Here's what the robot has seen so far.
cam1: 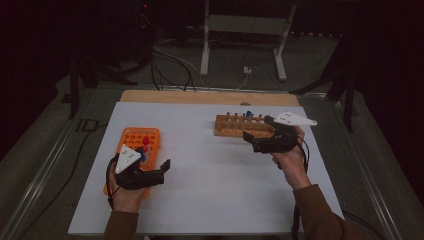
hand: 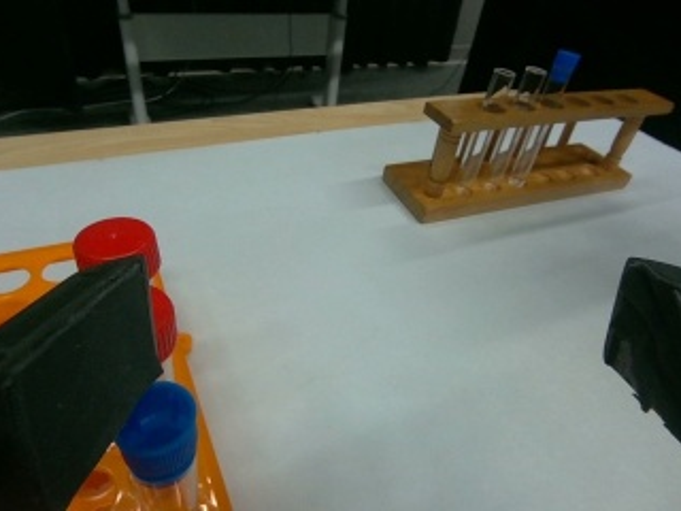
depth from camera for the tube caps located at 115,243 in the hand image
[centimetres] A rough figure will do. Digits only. 12
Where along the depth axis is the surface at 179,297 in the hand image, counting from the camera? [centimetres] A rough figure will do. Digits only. 27
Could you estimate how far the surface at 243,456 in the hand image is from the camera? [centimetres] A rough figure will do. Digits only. 21
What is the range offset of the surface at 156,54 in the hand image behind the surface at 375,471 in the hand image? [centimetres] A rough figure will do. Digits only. 137
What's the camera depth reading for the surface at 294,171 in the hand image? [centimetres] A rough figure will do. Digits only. 40
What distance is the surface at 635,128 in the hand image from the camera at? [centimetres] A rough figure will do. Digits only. 42
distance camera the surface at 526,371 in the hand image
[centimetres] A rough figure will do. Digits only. 26
